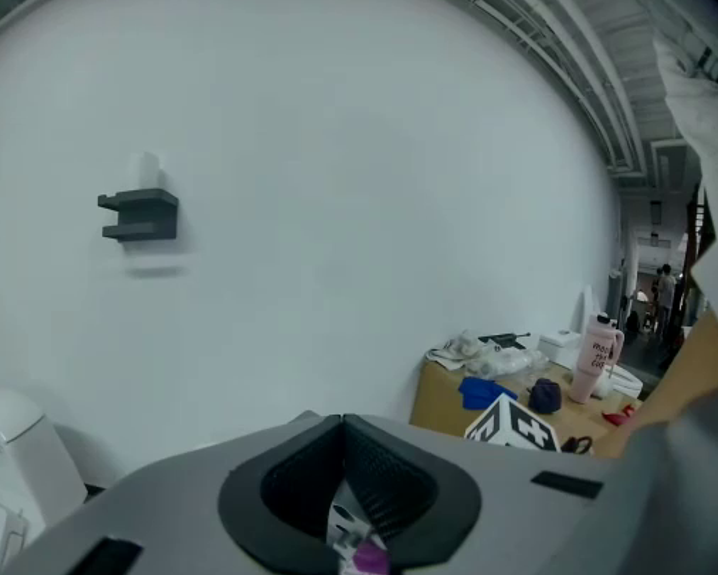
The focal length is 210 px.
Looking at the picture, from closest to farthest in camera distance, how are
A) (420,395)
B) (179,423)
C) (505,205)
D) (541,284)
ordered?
(179,423) < (420,395) < (505,205) < (541,284)

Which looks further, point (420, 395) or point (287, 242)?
point (420, 395)

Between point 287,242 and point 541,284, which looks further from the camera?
point 541,284

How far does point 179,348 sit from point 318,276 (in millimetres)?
411

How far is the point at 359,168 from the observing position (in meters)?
0.54

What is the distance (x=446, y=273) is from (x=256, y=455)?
28.50 inches

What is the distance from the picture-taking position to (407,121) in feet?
1.89

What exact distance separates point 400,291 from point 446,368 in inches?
11.39

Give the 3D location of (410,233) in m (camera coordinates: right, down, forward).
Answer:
(0.153, -0.160, 0.625)

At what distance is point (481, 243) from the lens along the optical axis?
743 mm

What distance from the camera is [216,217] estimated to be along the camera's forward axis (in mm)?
434

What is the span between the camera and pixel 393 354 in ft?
2.16

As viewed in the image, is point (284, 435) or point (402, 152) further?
point (402, 152)

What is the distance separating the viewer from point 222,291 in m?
0.46

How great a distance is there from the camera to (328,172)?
51.6 centimetres

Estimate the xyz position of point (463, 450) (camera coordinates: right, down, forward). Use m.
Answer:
(0.042, 0.062, 0.065)

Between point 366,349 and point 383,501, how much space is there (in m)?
0.57

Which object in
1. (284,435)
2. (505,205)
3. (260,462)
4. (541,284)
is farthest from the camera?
(541,284)

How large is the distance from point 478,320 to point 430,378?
328 mm

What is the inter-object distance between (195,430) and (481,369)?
2.924 feet

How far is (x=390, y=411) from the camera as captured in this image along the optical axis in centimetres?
69.3

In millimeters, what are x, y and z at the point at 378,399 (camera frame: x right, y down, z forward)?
(69, 379, 664)

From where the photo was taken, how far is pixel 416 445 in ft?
0.23
